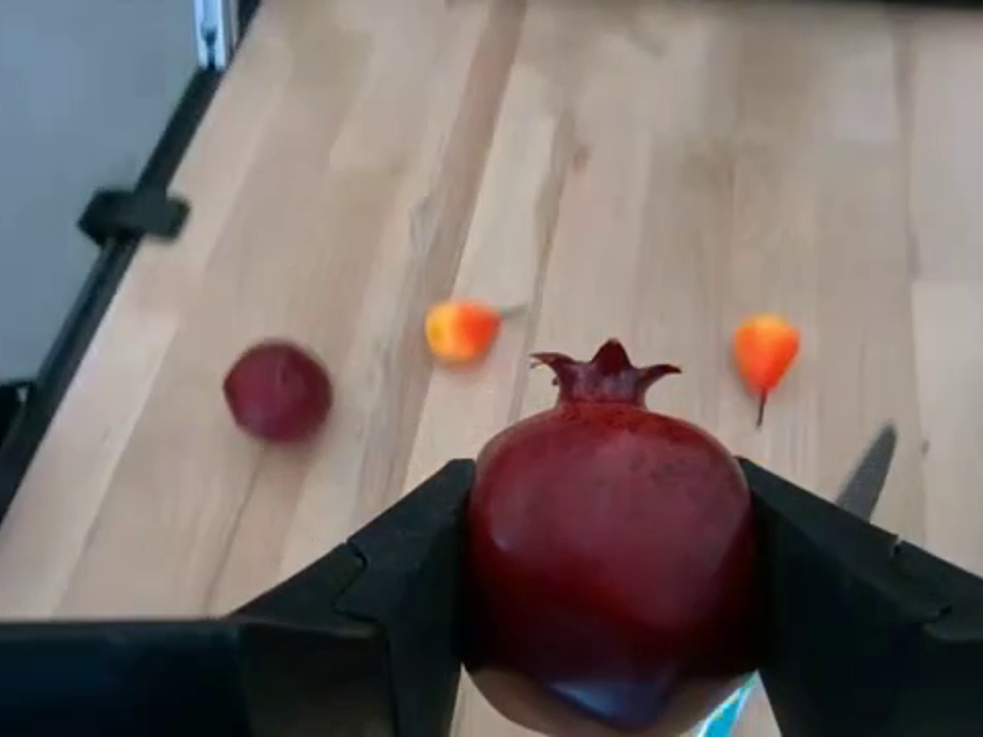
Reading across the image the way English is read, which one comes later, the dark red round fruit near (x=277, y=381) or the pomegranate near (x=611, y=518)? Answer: the pomegranate
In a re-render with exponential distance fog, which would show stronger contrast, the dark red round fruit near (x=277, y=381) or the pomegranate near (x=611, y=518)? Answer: the pomegranate
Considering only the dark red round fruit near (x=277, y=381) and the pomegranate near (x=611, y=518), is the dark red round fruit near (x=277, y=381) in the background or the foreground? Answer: the background
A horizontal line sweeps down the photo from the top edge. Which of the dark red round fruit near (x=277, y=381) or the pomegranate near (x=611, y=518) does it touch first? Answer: the dark red round fruit
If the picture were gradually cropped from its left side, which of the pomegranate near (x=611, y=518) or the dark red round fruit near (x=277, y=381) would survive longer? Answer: the pomegranate
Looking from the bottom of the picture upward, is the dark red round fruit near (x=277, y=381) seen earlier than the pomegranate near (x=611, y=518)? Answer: no
